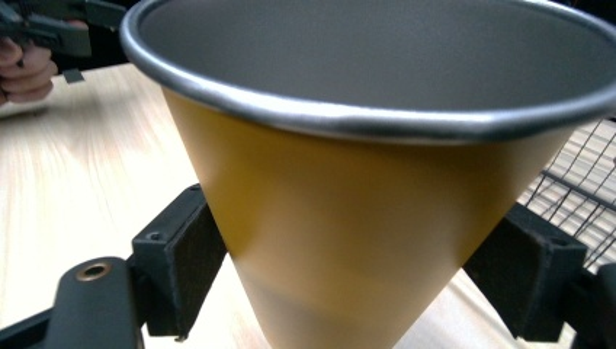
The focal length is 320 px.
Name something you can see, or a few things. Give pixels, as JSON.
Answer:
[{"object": "cup", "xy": [349, 181]}]

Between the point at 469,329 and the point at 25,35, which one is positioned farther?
the point at 25,35

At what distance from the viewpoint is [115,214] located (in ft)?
0.811

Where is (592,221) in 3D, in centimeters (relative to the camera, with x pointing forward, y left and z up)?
(24.3, -22.2, -3.6)

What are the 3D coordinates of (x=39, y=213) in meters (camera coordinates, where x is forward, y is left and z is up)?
(0.247, 0.210, -0.030)

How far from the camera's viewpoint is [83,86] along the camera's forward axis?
42.4 cm

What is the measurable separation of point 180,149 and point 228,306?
18.1 centimetres

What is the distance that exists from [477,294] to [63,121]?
0.437 m

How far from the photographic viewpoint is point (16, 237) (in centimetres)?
22.8

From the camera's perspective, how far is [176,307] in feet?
0.207

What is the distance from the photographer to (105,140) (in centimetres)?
32.6

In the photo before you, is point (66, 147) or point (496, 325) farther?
point (66, 147)

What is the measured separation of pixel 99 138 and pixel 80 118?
0.192 ft

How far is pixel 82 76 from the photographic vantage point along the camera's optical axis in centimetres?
44.6

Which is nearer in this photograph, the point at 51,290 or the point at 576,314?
the point at 576,314

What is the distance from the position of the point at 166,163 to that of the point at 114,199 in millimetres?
56

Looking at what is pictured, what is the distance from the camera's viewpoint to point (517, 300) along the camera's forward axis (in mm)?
69

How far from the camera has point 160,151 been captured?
31.2cm
